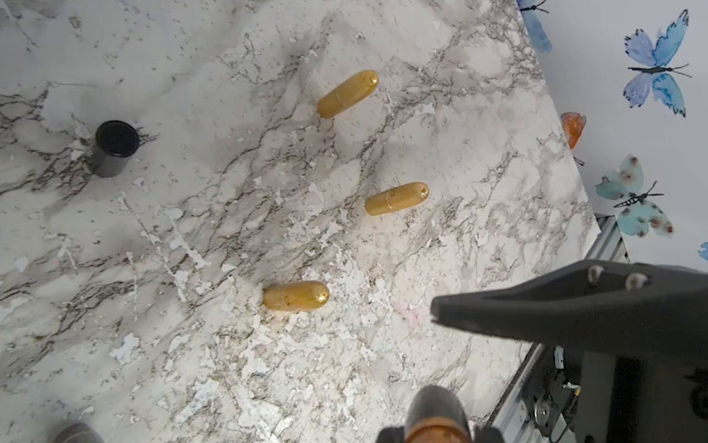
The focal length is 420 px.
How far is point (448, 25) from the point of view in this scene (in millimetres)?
502

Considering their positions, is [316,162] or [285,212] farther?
[316,162]

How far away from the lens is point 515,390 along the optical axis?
0.48 m

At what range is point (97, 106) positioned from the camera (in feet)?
0.95

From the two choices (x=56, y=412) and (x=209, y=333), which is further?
(x=209, y=333)

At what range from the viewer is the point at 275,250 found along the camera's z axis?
342mm

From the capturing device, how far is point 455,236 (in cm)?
46.1

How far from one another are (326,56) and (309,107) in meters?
0.05

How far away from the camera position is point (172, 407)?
29.2cm

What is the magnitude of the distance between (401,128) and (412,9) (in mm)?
141

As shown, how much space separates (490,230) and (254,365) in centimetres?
30.6

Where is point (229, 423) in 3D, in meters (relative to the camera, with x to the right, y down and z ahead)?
(-0.080, 0.127, 0.308)

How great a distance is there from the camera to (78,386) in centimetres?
26.9

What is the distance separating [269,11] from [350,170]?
0.462 feet

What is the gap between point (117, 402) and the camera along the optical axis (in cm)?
27.8

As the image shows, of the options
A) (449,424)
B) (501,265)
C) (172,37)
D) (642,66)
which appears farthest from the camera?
(642,66)

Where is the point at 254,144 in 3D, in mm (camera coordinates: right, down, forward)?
(-73, -56, 344)

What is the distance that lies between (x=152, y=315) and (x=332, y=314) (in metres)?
0.13

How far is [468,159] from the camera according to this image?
0.49 m

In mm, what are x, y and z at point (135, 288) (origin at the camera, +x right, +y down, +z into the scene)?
(-130, 38, 290)

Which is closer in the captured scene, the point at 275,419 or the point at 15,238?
the point at 15,238

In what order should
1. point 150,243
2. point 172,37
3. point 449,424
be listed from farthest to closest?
point 172,37 > point 150,243 > point 449,424

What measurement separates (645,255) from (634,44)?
358 millimetres
